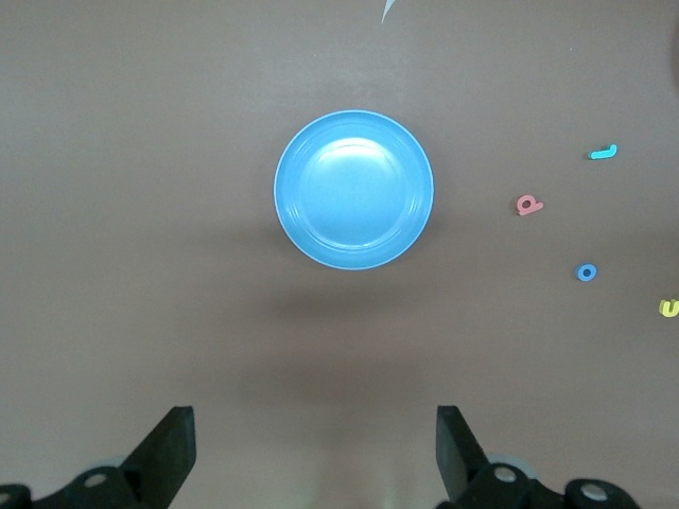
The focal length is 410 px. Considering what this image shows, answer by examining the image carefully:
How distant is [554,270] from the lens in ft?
1.847

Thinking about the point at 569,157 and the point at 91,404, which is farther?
the point at 91,404

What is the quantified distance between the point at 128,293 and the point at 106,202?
0.126 m

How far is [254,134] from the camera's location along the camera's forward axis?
51.1 centimetres

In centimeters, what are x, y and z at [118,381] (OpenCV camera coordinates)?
(-32.7, 17.8, 59.5)

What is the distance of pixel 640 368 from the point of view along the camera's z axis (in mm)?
602

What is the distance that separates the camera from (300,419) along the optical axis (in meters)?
0.614

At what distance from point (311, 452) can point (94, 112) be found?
1.826 feet

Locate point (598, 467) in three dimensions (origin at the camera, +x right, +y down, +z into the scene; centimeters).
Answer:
(40.5, 32.9, 64.4)

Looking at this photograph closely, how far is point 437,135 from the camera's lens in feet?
1.691

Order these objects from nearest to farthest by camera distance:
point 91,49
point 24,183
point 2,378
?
1. point 91,49
2. point 24,183
3. point 2,378

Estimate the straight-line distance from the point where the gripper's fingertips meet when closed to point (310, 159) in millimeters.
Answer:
396

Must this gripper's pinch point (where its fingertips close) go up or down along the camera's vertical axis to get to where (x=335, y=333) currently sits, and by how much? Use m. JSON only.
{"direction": "down", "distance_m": 0.043}

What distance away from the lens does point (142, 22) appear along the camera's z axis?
0.476m

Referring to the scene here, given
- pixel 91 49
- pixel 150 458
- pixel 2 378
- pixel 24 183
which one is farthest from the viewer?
pixel 2 378

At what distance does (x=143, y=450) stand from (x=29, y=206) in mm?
554

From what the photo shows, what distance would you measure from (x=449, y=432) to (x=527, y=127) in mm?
486

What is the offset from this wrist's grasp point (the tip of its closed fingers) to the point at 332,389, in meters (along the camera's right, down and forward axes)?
(-0.005, 0.129, 0.438)

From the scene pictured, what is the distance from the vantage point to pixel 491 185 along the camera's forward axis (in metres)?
0.533

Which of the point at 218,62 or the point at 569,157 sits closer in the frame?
the point at 218,62

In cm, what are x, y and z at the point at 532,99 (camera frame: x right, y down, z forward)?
(23.5, -19.8, 50.6)

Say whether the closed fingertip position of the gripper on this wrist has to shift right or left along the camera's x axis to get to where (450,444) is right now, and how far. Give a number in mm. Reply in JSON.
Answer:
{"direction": "right", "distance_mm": 44}

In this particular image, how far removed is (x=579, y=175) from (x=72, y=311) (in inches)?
27.87

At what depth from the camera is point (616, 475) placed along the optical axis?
64.9 centimetres

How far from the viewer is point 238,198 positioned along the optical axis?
1.742ft

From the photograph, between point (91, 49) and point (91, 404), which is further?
point (91, 404)

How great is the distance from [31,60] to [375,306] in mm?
520
